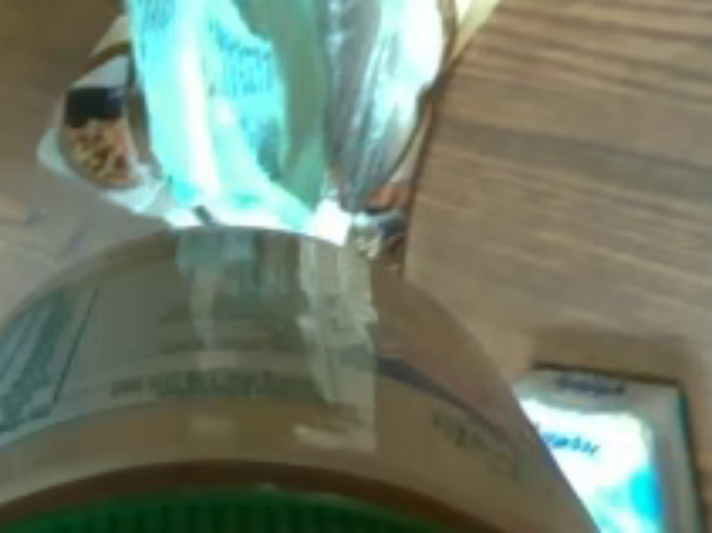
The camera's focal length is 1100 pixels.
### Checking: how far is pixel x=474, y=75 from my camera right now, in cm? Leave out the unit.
33.1

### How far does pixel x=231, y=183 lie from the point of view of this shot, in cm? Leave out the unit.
32.4

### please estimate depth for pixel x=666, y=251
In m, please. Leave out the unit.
0.314

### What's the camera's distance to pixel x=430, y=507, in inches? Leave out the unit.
3.0

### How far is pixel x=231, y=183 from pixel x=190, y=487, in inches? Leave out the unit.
10.1

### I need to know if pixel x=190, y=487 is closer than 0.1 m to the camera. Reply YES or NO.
YES

